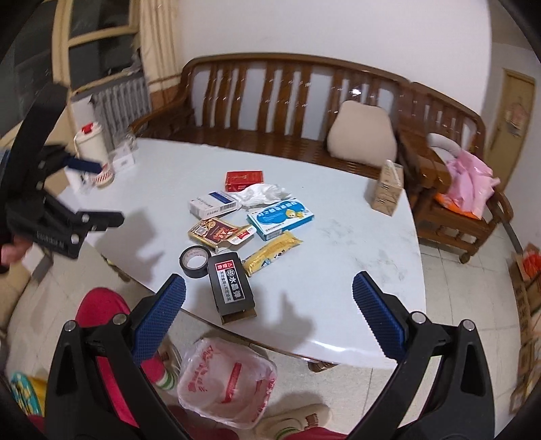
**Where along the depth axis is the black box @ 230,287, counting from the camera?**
26.6 cm.

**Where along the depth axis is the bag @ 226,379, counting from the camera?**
52.9 cm.

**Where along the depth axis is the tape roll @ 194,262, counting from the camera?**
32.3 cm.

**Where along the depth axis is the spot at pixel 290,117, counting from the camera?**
127.8 cm.

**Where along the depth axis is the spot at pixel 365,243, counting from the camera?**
36.2 cm.

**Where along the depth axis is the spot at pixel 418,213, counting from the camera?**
81.3 cm.

